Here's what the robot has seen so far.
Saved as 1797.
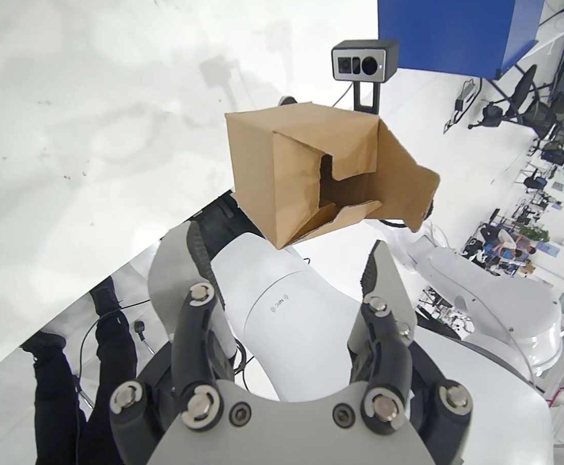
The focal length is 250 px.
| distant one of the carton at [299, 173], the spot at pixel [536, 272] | the spot at pixel [536, 272] |
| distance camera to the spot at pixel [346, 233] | 239cm |
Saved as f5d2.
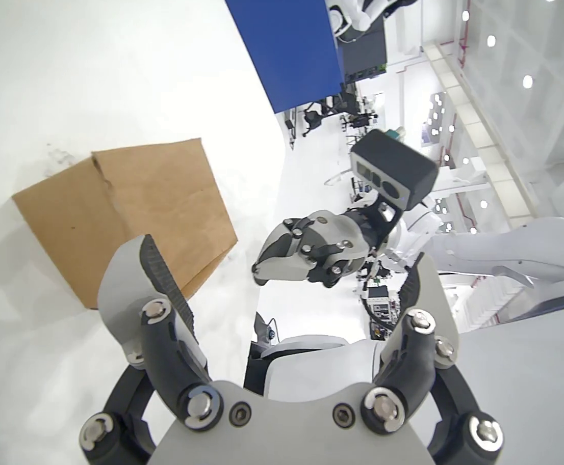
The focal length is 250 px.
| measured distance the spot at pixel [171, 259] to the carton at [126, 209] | 4cm |
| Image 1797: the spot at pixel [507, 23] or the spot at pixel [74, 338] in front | the spot at pixel [507, 23] |
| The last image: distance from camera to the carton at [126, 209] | 12cm |
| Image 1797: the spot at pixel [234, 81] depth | 40cm |
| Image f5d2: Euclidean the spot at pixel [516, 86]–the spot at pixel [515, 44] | 87cm |
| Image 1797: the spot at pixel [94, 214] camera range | 36cm |
